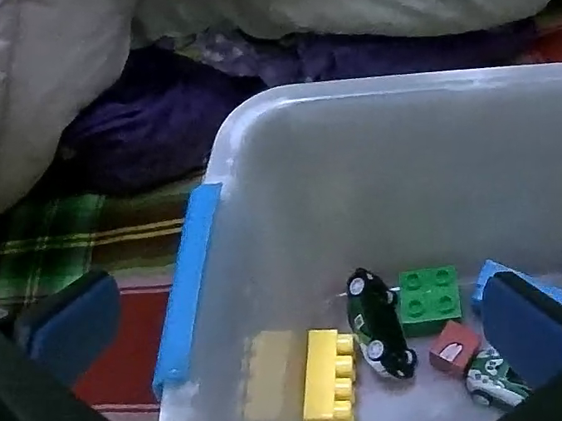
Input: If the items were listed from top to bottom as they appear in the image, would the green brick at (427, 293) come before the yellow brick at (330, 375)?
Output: yes
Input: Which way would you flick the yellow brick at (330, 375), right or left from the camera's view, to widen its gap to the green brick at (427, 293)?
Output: left
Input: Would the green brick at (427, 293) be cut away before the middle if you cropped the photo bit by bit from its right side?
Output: yes
